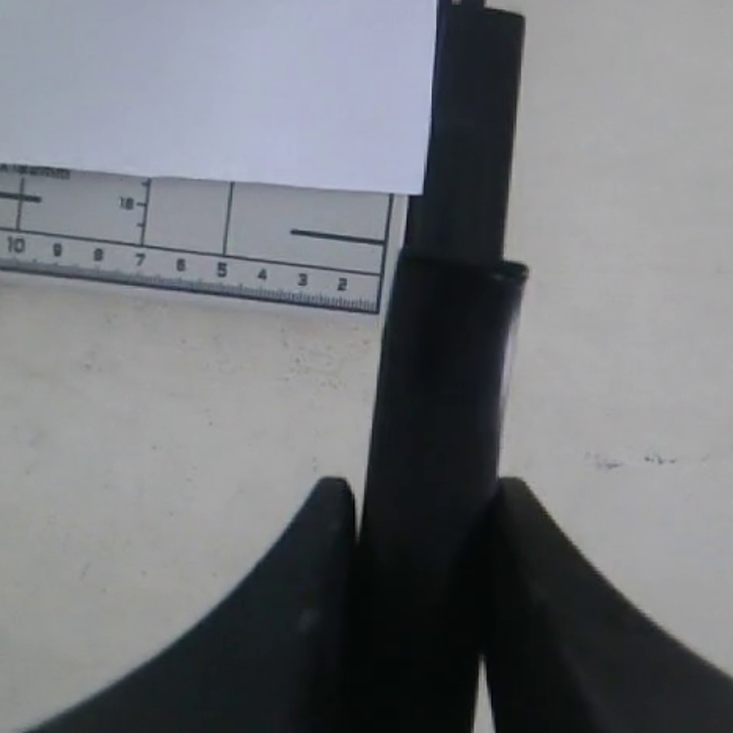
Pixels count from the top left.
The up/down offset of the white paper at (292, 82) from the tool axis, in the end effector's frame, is 6.1 cm up.
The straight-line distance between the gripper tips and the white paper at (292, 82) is 12.2 cm.
